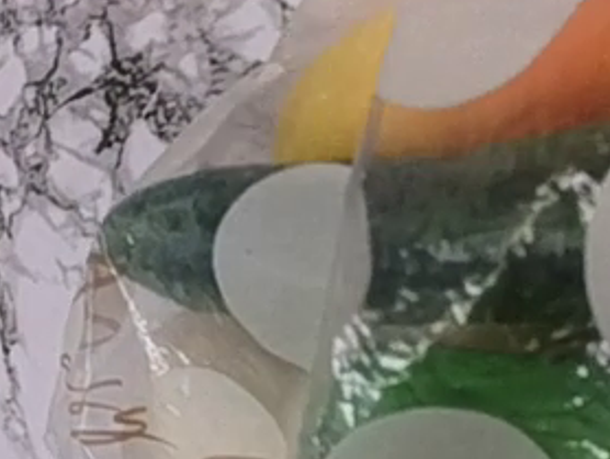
What's the distance from my viewpoint to pixel (450, 385)? Tell me briefly.
6.7cm, roughly.
Tell me how far into the scene pixel (167, 152) sits, measured from the camera. Tell me briefly.
Roughly 20.6cm.
Estimate how far from the lens pixel (49, 108) is. Tell me briefly.
About 23.7cm.
Can you tell how far pixel (512, 321) is from the camera? Answer in a sentence.
The depth is 6.4cm.
depth from camera for pixel (514, 66)
Answer in a sentence.
I'd estimate 6.5cm.
Tell me the distance from the camera to pixel (424, 154). Tell me briefly.
Around 6.9cm.
